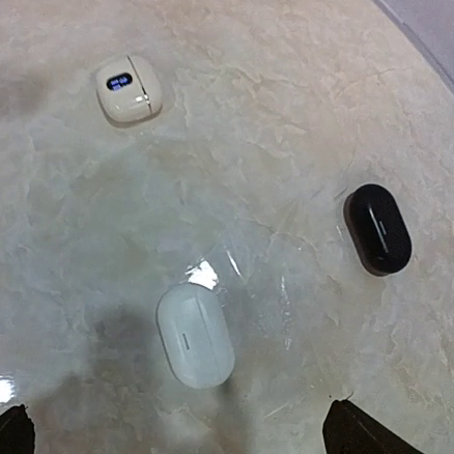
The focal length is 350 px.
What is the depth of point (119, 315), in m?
0.226
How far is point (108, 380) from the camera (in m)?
0.218
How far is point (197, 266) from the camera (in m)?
0.233
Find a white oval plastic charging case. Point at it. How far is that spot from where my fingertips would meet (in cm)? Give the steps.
Where the fingertips would meet: at (179, 429), depth ≈ 9.3 cm
White oval plastic charging case: at (189, 315), depth ≈ 20.4 cm
Ahead = object depth − fingertip depth = 20.4 − 9.3 = 11.1 cm
Right of the fingertips ≈ 0.7 cm
Down from the fingertips ≈ -1.3 cm
Distance = √(ahead² + right² + down²) = √(11.1² + 0.7² + (-1.3)²) = 11.2 cm
